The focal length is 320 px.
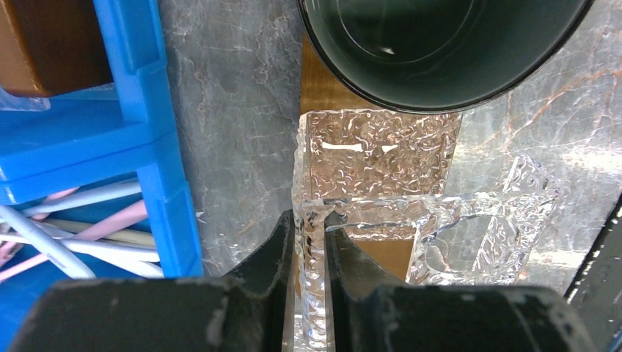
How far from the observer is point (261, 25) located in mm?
205

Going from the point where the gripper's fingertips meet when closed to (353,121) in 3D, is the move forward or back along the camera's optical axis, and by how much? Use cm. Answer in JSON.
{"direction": "forward", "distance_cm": 2.9}

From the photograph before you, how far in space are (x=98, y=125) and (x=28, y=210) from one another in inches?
5.67

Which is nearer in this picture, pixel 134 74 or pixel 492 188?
pixel 134 74

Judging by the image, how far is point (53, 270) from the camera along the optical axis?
0.935 feet

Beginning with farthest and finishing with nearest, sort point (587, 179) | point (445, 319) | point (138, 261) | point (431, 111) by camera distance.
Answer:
point (138, 261), point (587, 179), point (431, 111), point (445, 319)

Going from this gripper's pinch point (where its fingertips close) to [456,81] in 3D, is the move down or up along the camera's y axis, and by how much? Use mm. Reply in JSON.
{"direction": "up", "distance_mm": 56}

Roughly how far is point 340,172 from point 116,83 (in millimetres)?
133

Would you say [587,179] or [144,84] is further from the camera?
[587,179]

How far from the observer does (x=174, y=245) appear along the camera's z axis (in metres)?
0.222

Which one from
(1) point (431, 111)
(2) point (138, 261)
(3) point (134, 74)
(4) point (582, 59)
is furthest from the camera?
(2) point (138, 261)

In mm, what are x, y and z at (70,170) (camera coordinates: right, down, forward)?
(-121, -3, 155)

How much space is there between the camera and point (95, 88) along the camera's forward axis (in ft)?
0.683

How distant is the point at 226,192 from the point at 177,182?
4.7 cm

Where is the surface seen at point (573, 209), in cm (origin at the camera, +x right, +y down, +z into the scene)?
(20.3, 2.5, 24.7)

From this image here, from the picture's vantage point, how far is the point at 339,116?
17.7 centimetres

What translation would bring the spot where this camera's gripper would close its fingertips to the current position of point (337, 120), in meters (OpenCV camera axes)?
(0.014, -0.050, 0.029)

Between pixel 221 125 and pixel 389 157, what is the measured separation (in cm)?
12.8

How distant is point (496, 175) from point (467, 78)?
0.146 metres

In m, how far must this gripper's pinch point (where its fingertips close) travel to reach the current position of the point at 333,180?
0.043

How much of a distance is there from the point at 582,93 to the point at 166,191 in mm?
283

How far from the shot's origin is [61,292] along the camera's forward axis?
34 millimetres

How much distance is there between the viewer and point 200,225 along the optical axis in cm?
27.7

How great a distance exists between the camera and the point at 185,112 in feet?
0.768

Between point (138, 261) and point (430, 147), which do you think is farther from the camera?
point (138, 261)

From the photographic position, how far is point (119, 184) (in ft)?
0.806

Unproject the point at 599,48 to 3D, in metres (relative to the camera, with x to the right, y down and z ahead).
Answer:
(0.179, -0.081, 0.198)
